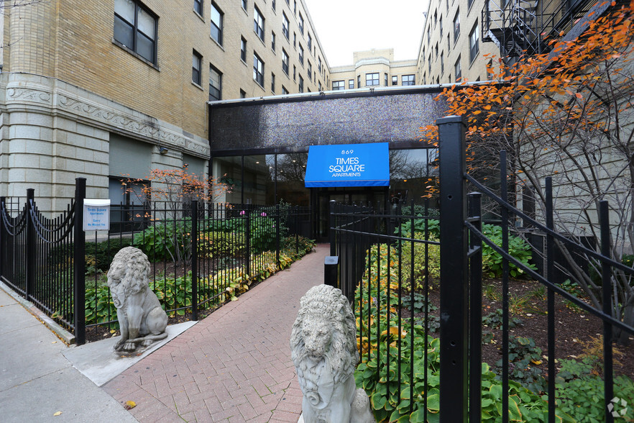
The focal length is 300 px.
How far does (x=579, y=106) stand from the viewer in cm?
430

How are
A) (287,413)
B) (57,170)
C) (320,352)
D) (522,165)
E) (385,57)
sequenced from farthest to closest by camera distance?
(385,57), (57,170), (522,165), (287,413), (320,352)

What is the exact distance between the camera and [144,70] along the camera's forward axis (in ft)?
35.7

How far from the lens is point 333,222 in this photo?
3.30m

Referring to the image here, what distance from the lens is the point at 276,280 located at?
6.91 meters

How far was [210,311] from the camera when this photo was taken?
5004mm

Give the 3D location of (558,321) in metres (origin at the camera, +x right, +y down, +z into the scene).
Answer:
(3.39, 1.54, 4.20)

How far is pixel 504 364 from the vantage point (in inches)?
51.8

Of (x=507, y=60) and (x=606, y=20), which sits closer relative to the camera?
(x=606, y=20)

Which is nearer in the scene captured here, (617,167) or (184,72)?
(617,167)

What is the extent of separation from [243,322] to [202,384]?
1.51 meters

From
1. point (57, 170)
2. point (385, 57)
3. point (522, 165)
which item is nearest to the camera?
point (522, 165)

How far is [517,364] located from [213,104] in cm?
1503

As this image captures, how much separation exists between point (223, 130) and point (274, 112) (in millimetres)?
2771

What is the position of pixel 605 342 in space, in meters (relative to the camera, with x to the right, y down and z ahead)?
(0.99, 0.45, 1.02)

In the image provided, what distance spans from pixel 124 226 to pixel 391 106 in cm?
1068

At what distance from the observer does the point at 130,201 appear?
10.7 metres

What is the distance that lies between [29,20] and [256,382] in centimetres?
1085

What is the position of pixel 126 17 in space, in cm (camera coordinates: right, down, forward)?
(-661, -671, 1036)

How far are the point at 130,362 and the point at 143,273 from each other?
98cm

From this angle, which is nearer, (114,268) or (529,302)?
(114,268)

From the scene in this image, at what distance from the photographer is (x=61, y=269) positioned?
4555 mm

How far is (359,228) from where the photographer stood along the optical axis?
3416 mm
